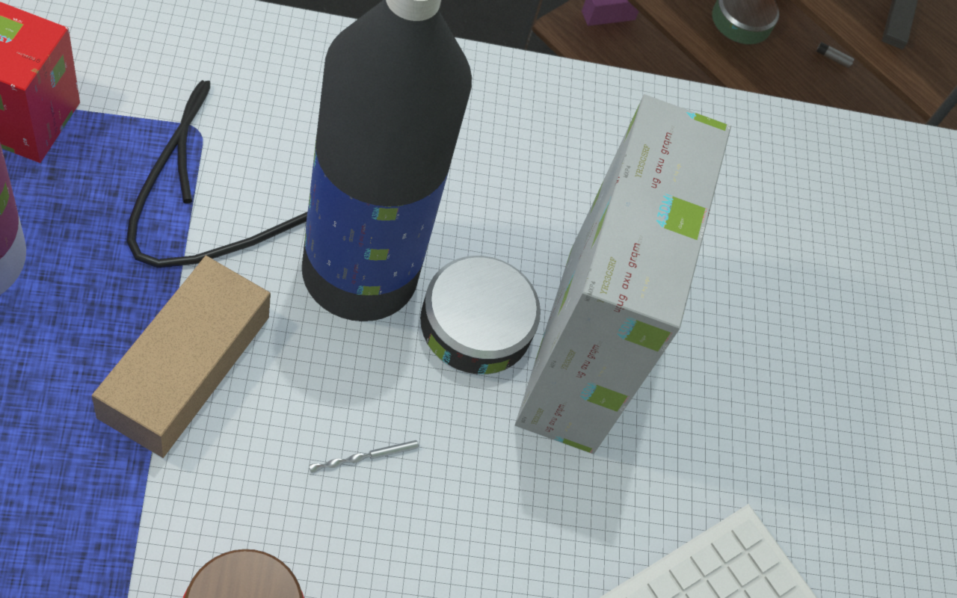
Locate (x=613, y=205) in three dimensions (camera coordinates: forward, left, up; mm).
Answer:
(763, -82, 57)

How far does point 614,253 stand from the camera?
0.747 metres

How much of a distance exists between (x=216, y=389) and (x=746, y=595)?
392 millimetres

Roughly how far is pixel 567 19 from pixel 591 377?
120.5 centimetres

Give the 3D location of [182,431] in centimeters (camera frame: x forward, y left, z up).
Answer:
(84.6, 20.1, -9.0)

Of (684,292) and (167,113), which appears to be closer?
(684,292)

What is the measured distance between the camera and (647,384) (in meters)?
0.935

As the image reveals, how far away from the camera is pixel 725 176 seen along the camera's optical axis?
1.045m

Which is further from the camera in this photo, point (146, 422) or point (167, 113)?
point (167, 113)

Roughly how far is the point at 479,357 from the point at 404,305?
8.0 cm

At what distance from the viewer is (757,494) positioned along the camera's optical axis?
0.907 m

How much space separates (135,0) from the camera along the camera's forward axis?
3.358 ft

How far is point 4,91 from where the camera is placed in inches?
34.06

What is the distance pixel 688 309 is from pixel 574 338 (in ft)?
0.740

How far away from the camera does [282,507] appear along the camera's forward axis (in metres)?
0.839

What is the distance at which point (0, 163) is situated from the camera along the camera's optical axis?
2.586 feet

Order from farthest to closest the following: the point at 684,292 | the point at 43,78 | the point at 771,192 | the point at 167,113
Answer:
the point at 771,192 > the point at 167,113 > the point at 43,78 > the point at 684,292
